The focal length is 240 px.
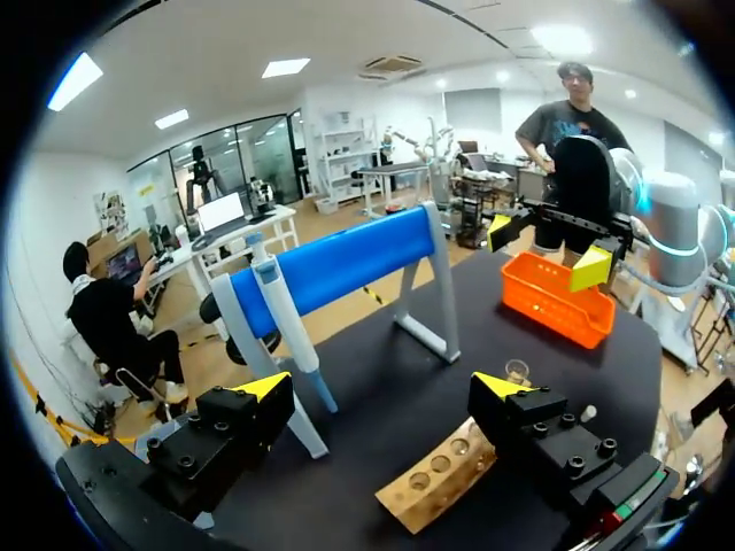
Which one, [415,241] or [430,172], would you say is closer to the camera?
[415,241]

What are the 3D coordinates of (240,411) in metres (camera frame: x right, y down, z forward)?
(-0.043, 0.039, 0.060)

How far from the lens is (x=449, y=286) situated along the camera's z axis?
364 millimetres

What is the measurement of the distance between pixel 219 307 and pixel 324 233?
3.23 meters

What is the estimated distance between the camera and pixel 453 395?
364 millimetres

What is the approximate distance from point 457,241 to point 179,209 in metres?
5.33

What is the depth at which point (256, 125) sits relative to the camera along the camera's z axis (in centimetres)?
399.8

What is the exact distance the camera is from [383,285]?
2.12 meters

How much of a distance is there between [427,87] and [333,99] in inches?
88.20

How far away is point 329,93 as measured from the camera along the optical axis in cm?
347.2

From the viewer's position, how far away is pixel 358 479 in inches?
10.26

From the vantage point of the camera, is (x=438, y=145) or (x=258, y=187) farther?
(x=438, y=145)

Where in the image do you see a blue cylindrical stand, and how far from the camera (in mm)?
[346,258], 269 mm

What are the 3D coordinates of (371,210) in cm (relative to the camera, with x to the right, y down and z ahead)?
(-11.5, -116.8, 358.7)

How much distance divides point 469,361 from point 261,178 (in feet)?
18.67

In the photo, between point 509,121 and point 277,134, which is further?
point 277,134

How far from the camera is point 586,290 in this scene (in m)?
0.44

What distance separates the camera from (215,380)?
1.30m
